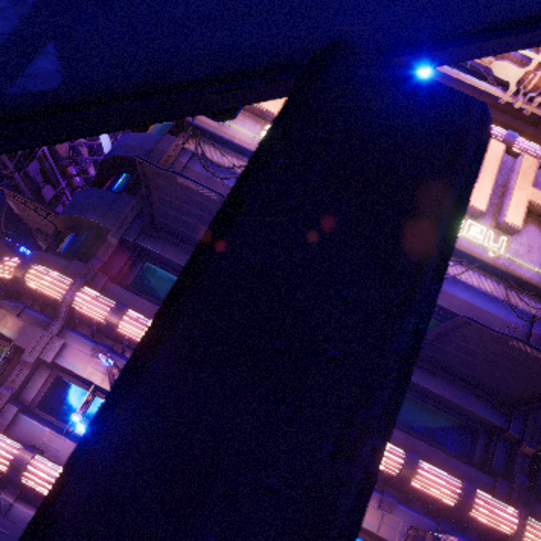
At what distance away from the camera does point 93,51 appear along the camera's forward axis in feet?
6.62

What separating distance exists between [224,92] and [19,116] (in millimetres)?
988

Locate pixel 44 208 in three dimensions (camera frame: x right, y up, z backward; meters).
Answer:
(-10.33, 2.93, -22.05)

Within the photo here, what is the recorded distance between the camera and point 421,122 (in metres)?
0.64

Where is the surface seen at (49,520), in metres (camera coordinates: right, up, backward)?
(-0.19, -0.21, -0.44)

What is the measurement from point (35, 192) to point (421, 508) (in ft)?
81.7

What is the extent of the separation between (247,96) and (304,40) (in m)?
0.41

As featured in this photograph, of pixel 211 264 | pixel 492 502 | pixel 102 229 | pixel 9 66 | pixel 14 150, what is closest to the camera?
pixel 211 264

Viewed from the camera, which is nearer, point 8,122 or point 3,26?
point 3,26

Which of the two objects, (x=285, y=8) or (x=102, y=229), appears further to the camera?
(x=102, y=229)

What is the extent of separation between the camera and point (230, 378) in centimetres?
50

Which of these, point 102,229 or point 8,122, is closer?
point 8,122

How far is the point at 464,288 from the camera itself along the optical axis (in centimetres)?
1820

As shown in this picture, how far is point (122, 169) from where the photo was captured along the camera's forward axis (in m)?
19.2

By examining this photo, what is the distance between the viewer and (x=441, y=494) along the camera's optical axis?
1490 cm

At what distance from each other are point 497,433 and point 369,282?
62.2 feet

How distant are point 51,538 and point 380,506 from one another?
1663cm

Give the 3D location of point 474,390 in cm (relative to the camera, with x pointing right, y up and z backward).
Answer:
(678, -393, -1661)

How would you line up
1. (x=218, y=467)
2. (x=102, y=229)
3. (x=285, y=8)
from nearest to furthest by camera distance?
(x=218, y=467), (x=285, y=8), (x=102, y=229)

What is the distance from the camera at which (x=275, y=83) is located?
99.2 inches

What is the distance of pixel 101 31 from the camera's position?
6.36 feet

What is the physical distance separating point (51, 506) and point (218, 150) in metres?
18.4

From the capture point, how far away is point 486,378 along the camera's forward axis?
16.0 m
